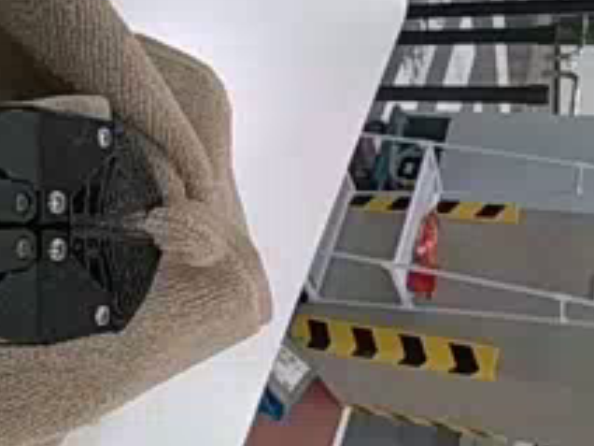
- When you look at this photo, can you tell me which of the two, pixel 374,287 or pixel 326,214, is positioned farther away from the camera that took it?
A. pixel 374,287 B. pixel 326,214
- A
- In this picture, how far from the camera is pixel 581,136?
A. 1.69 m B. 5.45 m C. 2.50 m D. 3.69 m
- C
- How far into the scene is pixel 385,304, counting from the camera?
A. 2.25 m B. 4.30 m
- A
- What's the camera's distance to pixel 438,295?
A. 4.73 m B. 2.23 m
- B
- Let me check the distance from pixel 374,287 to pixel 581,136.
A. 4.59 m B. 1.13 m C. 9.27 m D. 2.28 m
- B
